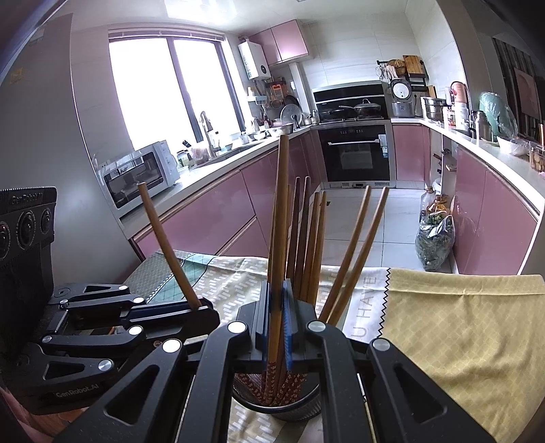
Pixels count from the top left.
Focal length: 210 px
Q: Is the point at column 238, row 178 less than 2 m away from where the picture was taken?
A: Yes
Q: Along the camera's depth axis, how much farther is the point at column 384, row 154 than the point at column 181, row 71? Roughly is fine.
A: Around 0.54 m
Q: Any holder in view?
A: Yes
